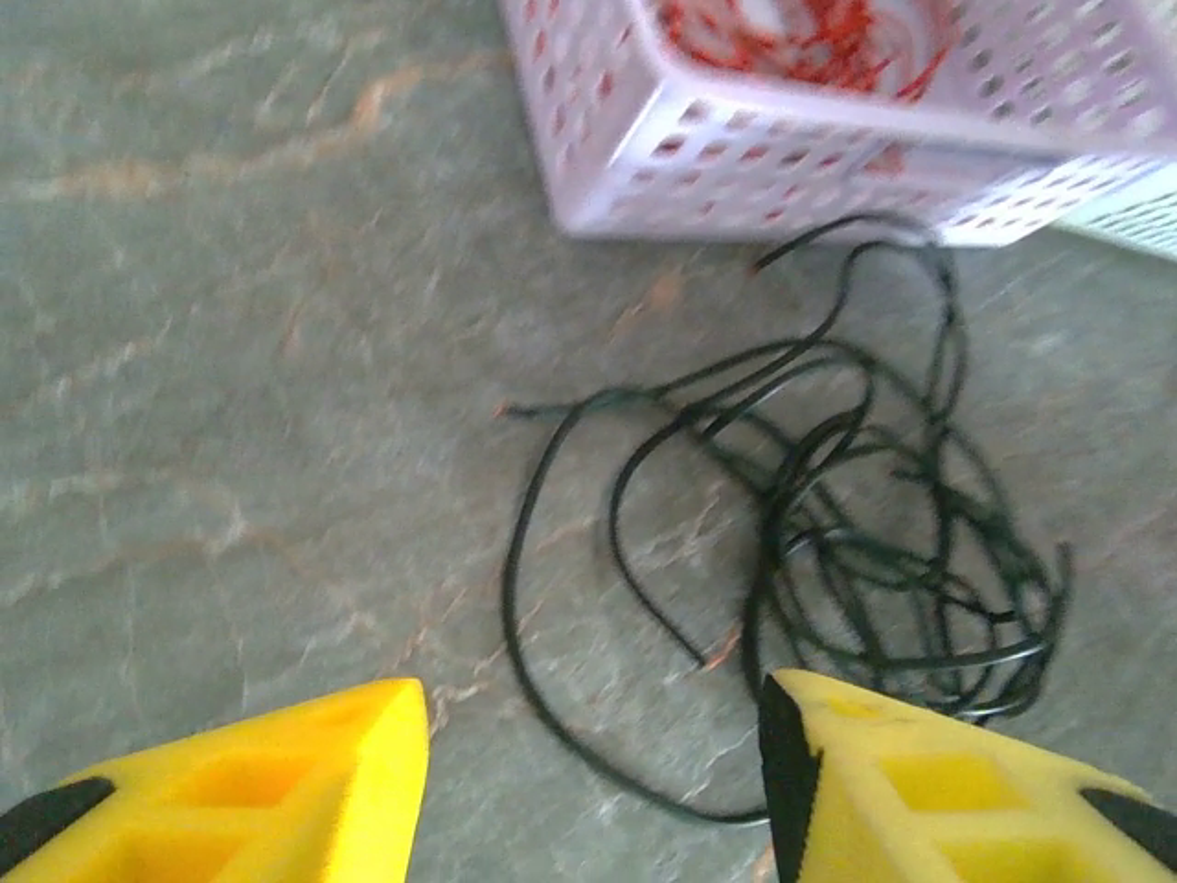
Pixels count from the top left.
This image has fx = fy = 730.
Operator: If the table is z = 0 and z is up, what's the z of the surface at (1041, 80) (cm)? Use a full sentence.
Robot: The surface at (1041, 80) is 4 cm above the table.
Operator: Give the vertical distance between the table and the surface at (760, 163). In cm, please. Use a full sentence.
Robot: Relative to the table, the height of the surface at (760, 163) is 5 cm.
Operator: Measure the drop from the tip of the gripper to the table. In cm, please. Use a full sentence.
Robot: The fingertips are 10 cm off the table.
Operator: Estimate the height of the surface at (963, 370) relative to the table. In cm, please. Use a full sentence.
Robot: Measured up from the table, the surface at (963, 370) is at 0 cm.
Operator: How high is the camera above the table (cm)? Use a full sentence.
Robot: The lens's height over the table is 19 cm.
